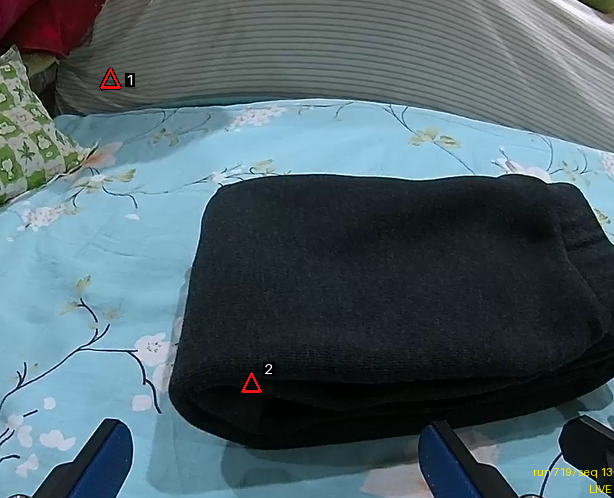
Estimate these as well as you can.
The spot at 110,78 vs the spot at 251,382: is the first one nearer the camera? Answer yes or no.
No
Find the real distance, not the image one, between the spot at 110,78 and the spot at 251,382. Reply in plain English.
I get 25.6 inches.
